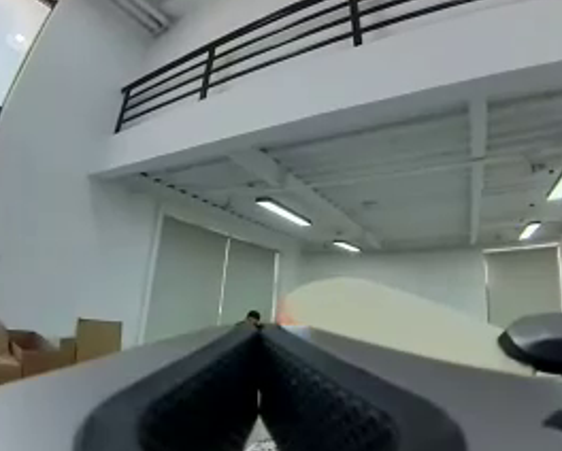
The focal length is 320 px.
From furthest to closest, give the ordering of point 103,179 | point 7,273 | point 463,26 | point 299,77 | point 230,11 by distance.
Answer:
point 103,179 → point 230,11 → point 7,273 → point 299,77 → point 463,26

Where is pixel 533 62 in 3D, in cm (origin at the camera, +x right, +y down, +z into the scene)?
(136.7, -79.8, 135.4)

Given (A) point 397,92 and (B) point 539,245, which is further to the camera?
(B) point 539,245

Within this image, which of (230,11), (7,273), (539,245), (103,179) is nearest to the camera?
(7,273)

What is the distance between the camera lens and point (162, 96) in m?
3.348

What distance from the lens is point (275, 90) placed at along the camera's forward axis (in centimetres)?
219.4

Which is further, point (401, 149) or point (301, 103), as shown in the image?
point (401, 149)

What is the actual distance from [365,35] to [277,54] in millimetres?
797

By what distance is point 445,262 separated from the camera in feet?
21.323

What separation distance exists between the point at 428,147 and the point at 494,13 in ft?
4.611

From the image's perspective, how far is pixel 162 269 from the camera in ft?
14.570

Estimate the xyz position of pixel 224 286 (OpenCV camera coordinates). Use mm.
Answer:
(-968, 1075, 5590)

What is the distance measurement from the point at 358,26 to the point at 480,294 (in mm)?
6009

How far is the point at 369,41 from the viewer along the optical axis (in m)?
2.169

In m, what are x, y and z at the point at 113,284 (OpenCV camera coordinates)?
(-2.037, 0.778, 3.693)

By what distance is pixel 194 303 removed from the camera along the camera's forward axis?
4.973m

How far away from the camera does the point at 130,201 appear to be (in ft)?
12.892

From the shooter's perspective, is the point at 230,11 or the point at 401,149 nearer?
the point at 401,149

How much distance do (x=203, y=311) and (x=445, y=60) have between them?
4.752 metres

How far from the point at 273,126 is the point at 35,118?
2.754 m

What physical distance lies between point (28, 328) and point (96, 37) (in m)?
3.642

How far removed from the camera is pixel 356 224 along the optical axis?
5.334m

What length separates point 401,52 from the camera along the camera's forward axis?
69.02 inches
